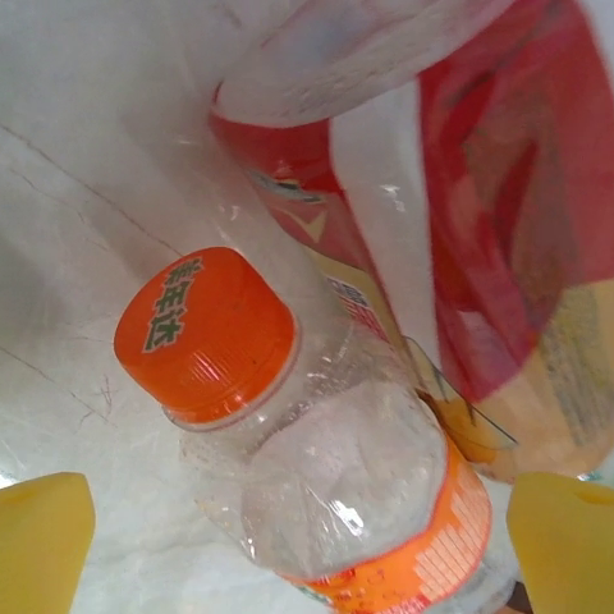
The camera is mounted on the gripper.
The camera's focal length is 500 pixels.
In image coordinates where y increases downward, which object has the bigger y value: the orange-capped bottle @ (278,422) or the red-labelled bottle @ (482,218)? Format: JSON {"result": "the orange-capped bottle"}
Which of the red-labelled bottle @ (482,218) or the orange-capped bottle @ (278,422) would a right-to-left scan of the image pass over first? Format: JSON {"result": "the red-labelled bottle"}
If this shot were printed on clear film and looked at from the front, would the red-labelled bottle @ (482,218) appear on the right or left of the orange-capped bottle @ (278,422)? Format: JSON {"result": "right"}
